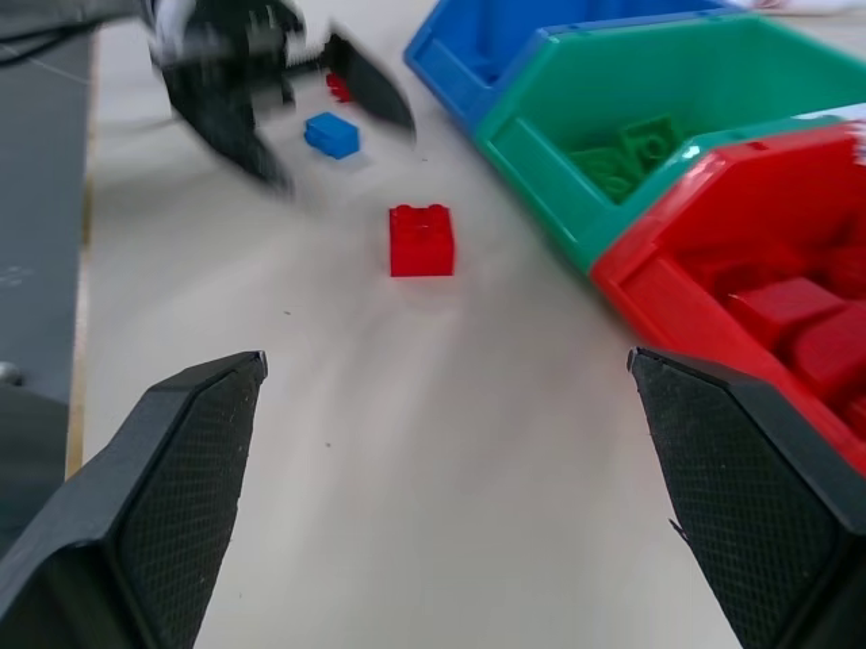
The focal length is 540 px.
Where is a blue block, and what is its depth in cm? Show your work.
Location: (329, 134)
Opposite edges: (306, 122), (359, 149)
Span in pixels = sqrt((359 - 306)^2 + (149 - 122)^2) = 59 px
Physical span: about 3.6 cm
Depth = focal length * physical span / span in pixels = 540 * 3.6 / 59 = 32.9 cm
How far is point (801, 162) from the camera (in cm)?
21.7
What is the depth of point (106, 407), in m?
0.21
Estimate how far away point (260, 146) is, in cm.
26.2
